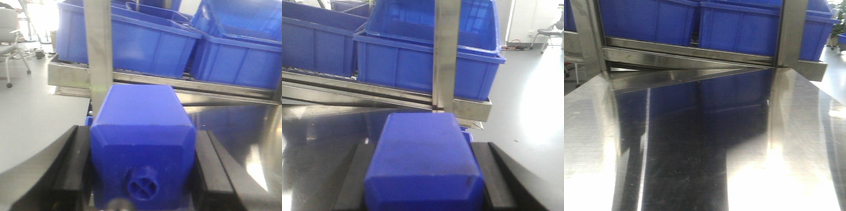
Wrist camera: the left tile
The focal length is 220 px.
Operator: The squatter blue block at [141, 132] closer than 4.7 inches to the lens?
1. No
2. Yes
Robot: 2
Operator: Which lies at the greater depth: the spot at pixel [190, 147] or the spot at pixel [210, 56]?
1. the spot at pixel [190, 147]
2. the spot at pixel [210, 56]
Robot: 2
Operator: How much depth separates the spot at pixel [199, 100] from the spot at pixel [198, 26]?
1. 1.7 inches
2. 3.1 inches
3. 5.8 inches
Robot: 3
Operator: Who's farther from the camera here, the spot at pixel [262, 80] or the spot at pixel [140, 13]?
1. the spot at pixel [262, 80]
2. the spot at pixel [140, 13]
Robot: 2
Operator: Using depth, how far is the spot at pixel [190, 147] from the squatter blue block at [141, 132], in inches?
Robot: 0.8 inches
